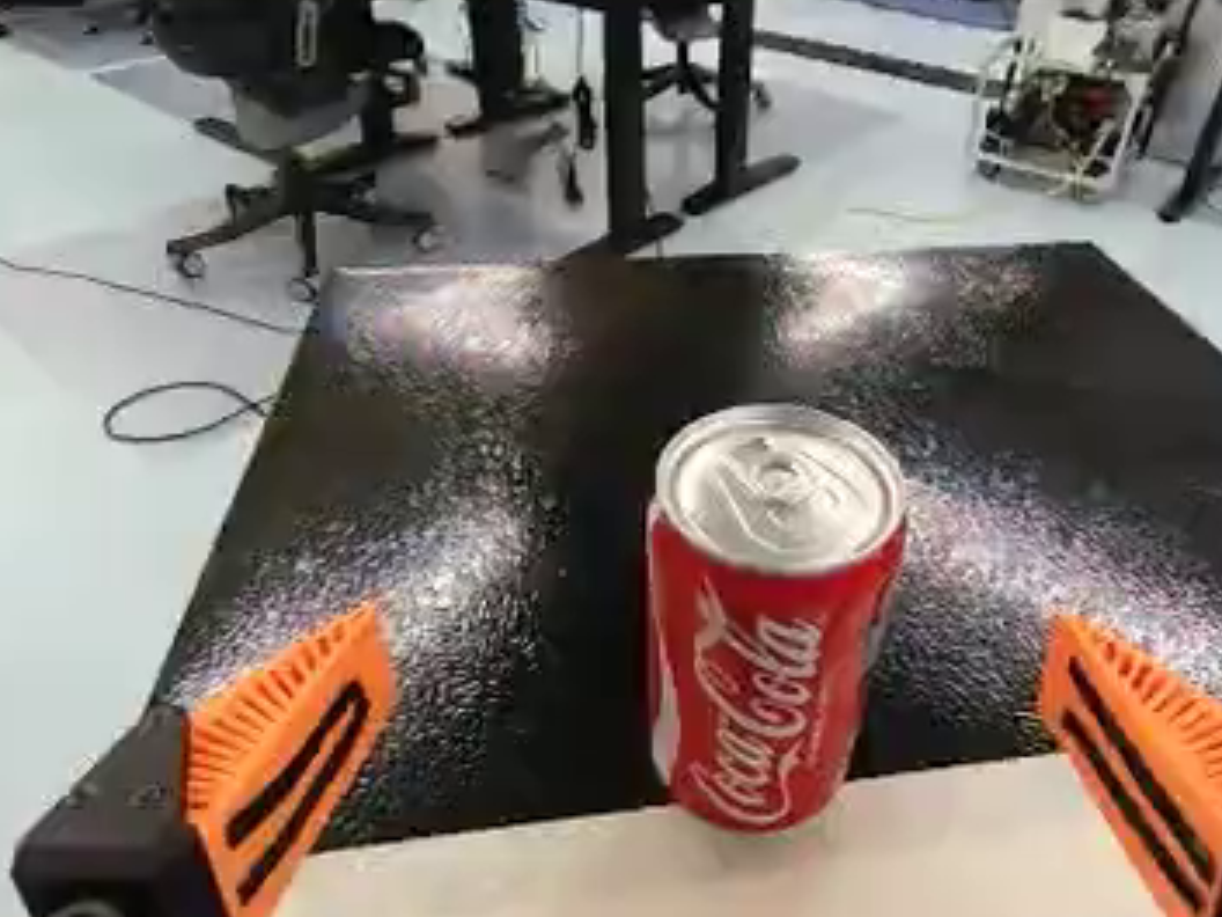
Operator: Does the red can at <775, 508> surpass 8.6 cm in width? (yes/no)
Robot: No.
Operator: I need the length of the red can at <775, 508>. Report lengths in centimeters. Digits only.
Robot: 11.0
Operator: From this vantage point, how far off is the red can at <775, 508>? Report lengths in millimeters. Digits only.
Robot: 176
